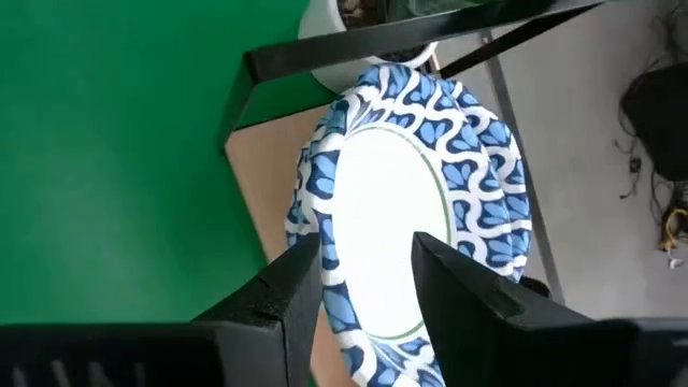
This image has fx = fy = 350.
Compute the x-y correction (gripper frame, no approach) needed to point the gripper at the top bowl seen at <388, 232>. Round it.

2 centimeters to the right, 4 centimeters down

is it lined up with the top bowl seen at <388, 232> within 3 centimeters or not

no

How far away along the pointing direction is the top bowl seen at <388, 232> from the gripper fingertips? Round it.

9 centimeters

